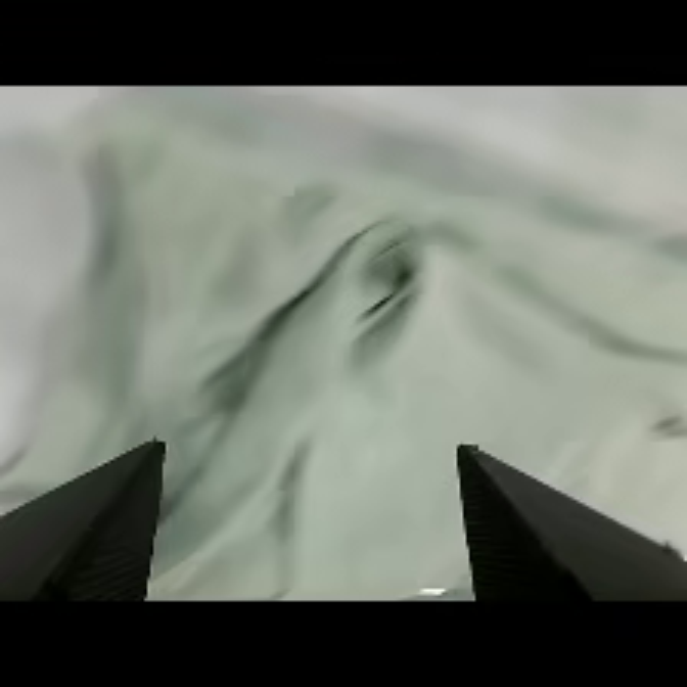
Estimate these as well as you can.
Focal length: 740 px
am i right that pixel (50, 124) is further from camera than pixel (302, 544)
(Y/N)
N.
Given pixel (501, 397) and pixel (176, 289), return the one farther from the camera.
Pixel (501, 397).
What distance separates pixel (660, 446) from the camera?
380 millimetres.
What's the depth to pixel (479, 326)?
298 millimetres.
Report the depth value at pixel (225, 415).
263 millimetres.
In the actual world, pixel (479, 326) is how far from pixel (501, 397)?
38 millimetres.
